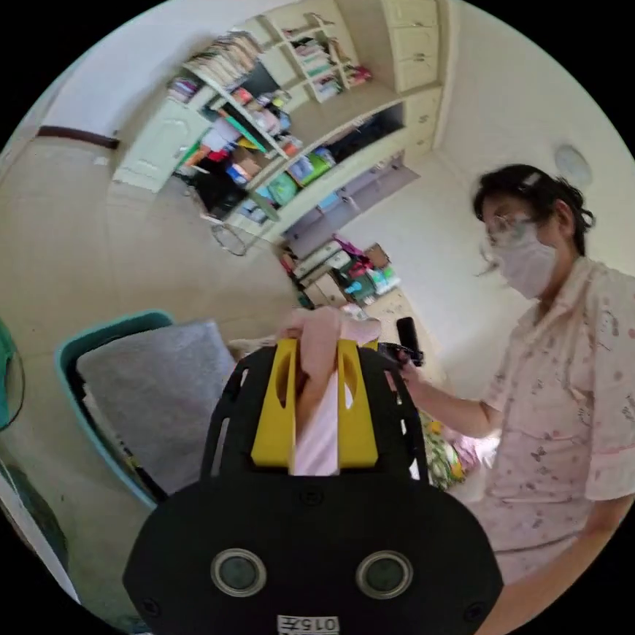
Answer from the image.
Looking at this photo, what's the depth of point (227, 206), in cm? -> 135.6cm
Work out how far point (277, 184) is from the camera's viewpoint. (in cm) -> 156.7cm
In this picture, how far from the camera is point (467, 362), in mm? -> 2057mm
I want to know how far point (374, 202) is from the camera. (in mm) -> 2219mm
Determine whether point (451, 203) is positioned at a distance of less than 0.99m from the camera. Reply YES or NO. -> NO
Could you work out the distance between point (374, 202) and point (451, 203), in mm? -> 961mm
